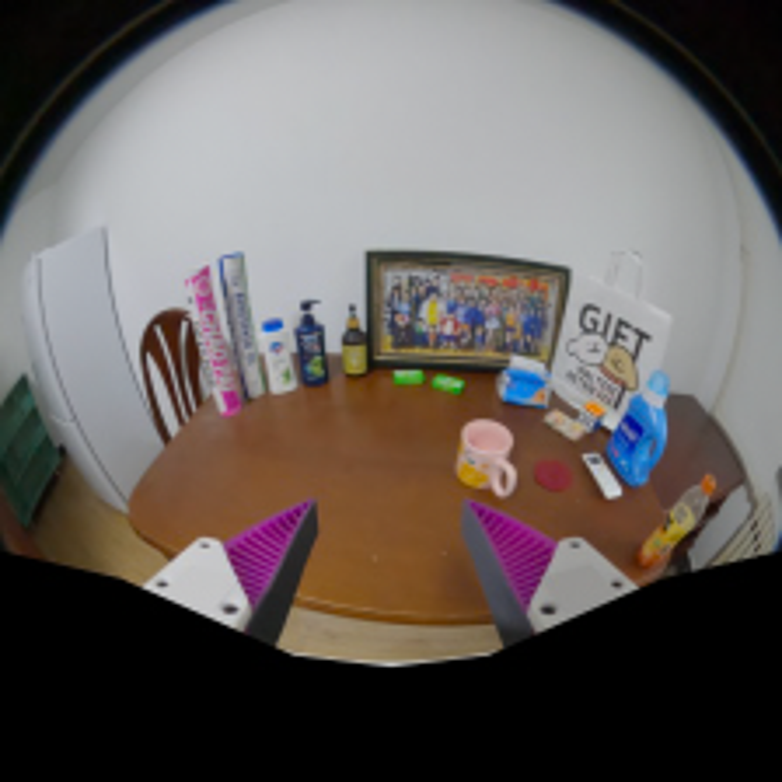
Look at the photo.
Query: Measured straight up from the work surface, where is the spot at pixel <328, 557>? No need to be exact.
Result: about 0 in
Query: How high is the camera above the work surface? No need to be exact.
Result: about 18 in
